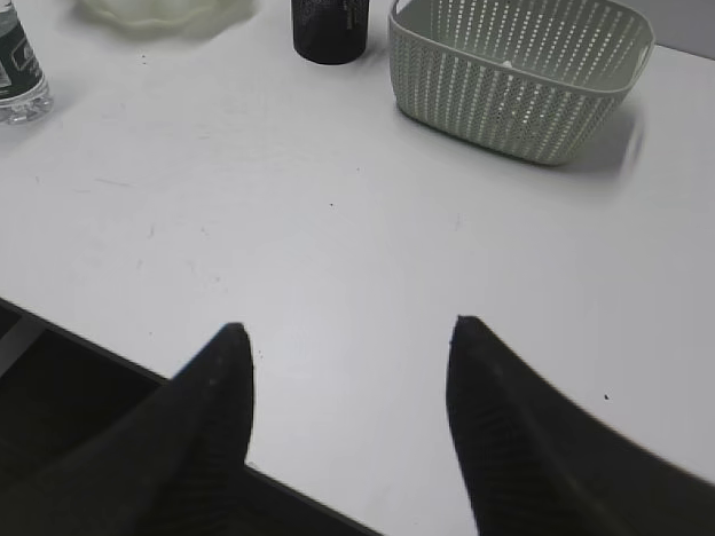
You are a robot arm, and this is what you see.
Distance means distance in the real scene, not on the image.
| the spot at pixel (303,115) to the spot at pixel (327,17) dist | 99 millimetres |
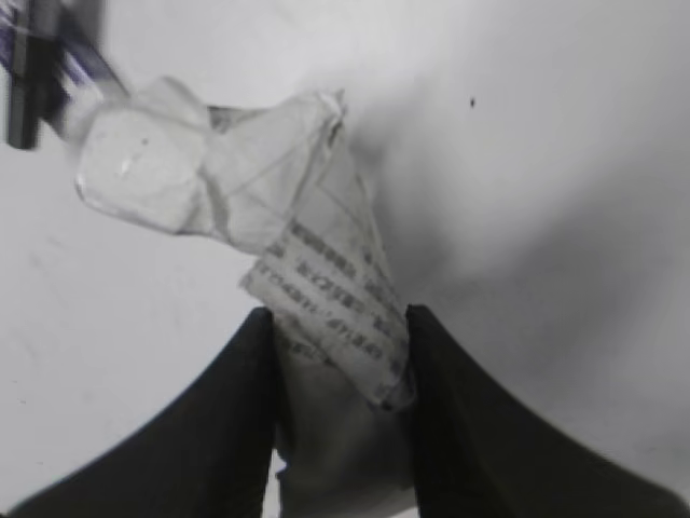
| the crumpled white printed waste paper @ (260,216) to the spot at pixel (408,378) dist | 43 millimetres |
